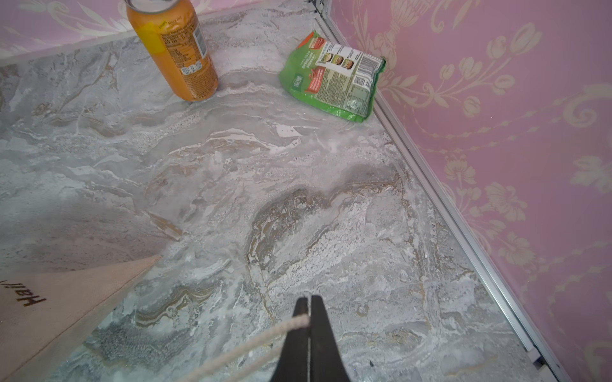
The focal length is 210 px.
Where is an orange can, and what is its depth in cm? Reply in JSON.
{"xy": [164, 23], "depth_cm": 21.3}
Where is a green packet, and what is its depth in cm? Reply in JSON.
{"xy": [328, 74], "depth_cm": 32.4}
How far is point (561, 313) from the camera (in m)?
0.262
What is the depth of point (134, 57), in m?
0.329
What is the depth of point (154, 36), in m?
0.219
